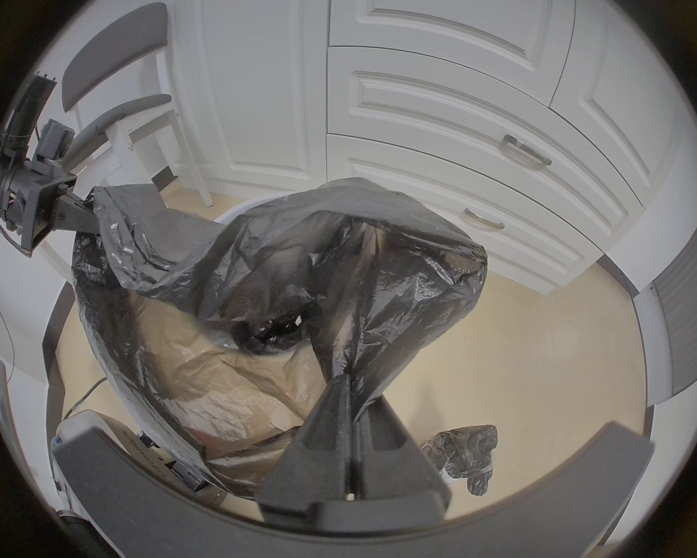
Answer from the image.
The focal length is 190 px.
### nearer the camera? point (236,195) or point (273,138)
Point (273,138).

### Camera distance of point (499,176)?
28.5 cm.

### From this vantage point, how far off is point (506,360)?
36.4 cm.

### How far does the camera sit from point (459,392)?
33.1 cm.

### Point (478,191) closer than 75 cm to the lens? (Y/N)
Y.

### Say whether point (397,388) is located less than 20 cm from the camera that shot this. (Y/N)
N.

### What is the distance between point (478,191) and point (506,360), measured point to point?
40.9 cm.

### Between point (397,388) and point (273,138), how far is it?
64.1 cm.

